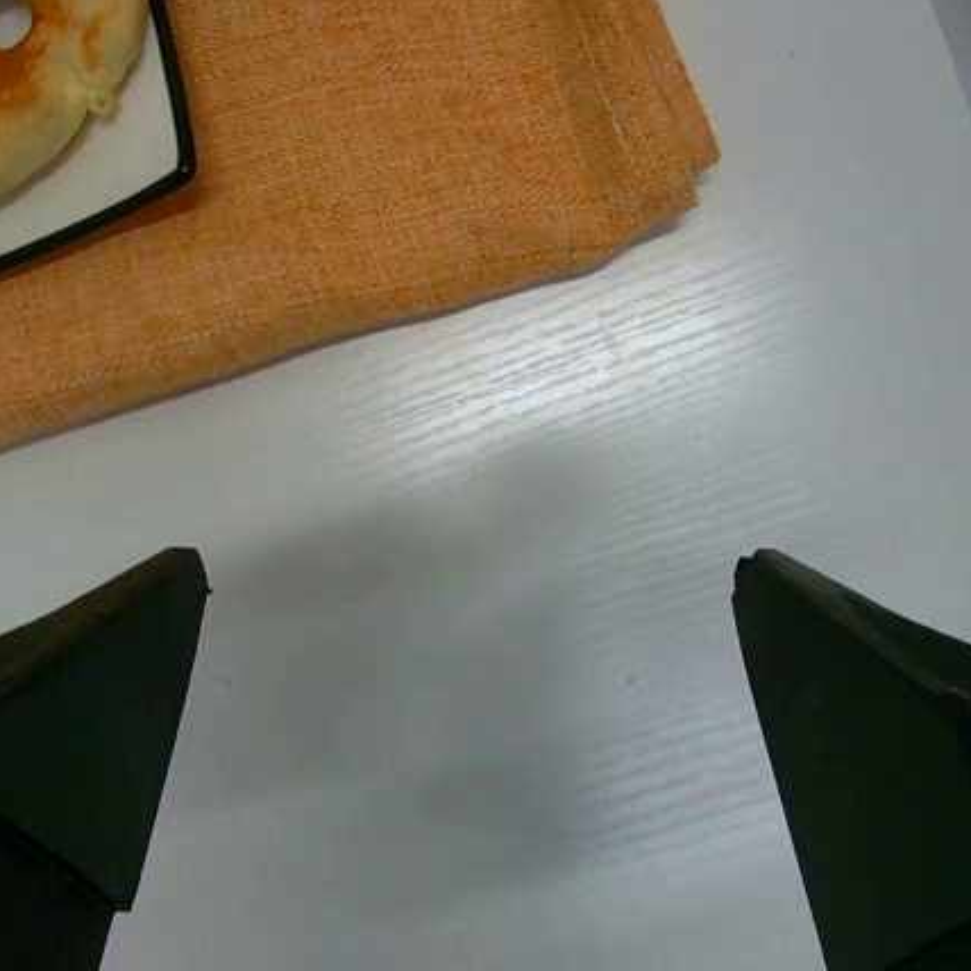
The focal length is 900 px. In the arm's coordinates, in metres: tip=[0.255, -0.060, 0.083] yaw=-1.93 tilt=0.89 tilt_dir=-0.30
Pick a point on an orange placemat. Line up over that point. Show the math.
Orange placemat: at (445, 107)
Where the gripper would land: (496, 524)
Gap right in the picture ≈ -0.013 m
Gap up in the picture ≈ 0.114 m
Picture right, in the arm's axes = (cos(yaw), sin(yaw)) = (cos(-1.93), sin(-1.93)) = (-0.352, -0.936)
Picture up, in the arm's axes = (-sin(yaw), cos(yaw)) = (0.936, -0.352)
Move = gap right × picture right + gap up × picture up = -0.013 × (-0.352, -0.936) + 0.114 × (0.936, -0.352) = (0.111, -0.028) m
Goal = tip + move = (0.255, -0.060) + (0.111, -0.028) = (0.366, -0.088) m
Length of the move = √(0.111² + (-0.028)²) = 0.114 m
Already lined up (within 0.02 m)? 0.114 ≥ 0.02, so no
